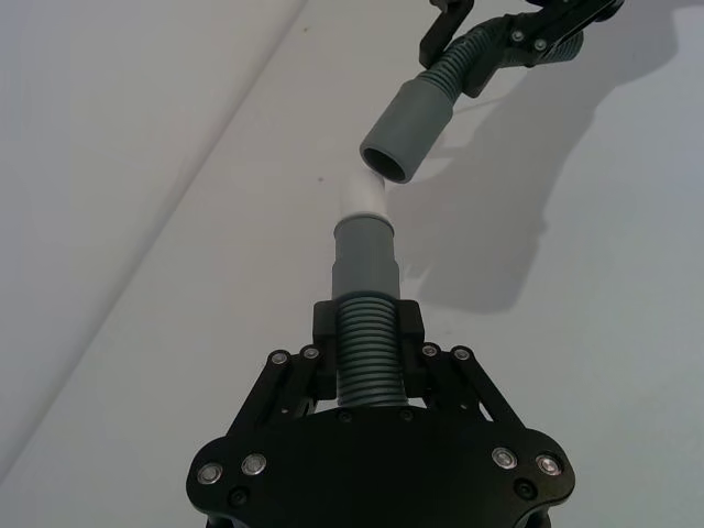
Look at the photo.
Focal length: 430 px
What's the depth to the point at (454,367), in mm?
roughly 133 mm
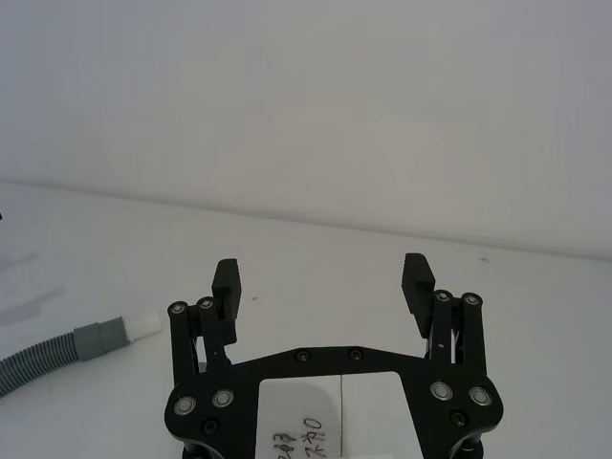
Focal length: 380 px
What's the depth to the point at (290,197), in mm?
roughly 488 mm
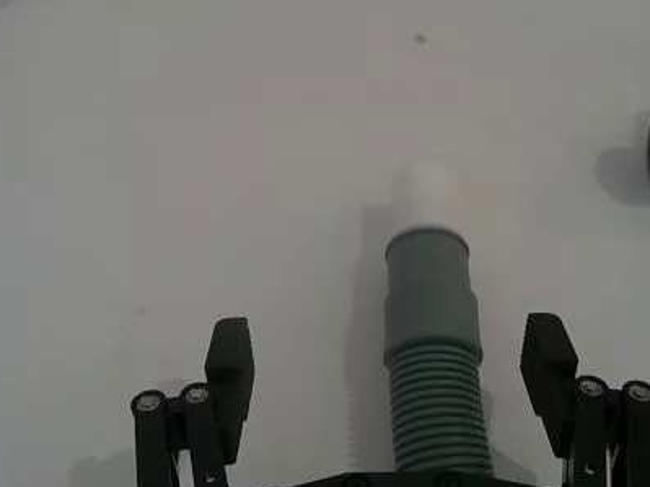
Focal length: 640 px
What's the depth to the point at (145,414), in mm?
roughly 130 mm
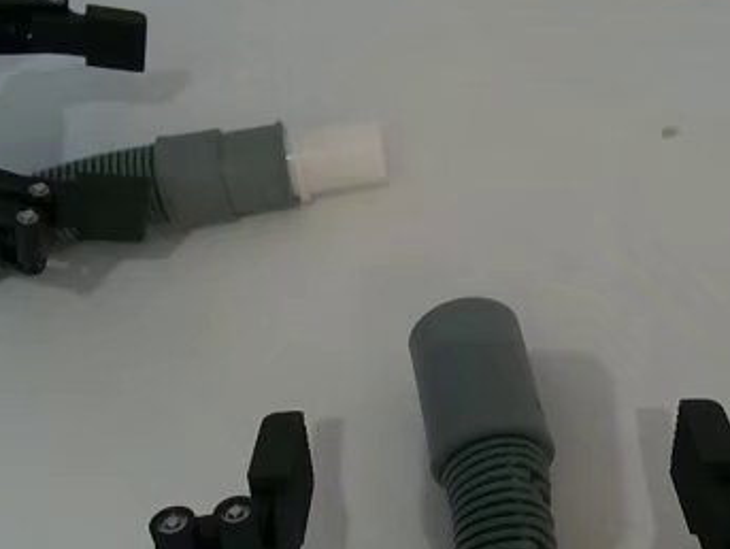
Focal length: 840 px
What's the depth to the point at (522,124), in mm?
roughly 249 mm
